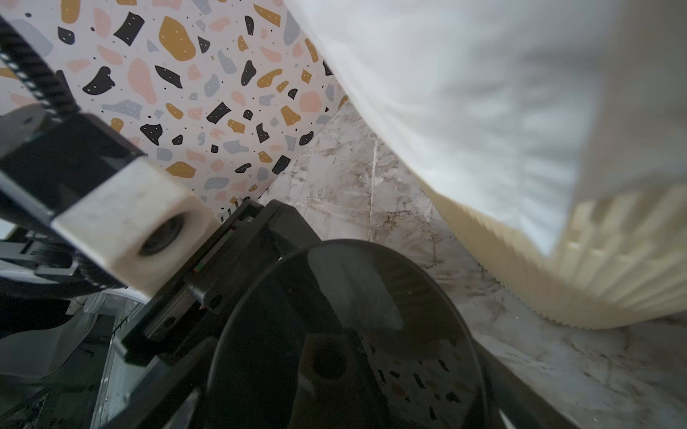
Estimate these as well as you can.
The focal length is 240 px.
left or right for the cream ribbed bin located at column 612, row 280 Answer: right
how far up or down should you move the gripper, in its own frame, to line up on the cream ribbed bin? Measure in millimeters. Answer: 24 up
What is the projected distance from the fingertips to the cream ribbed bin along the approach direction? Measure in millimeters. Digits only. Answer: 11
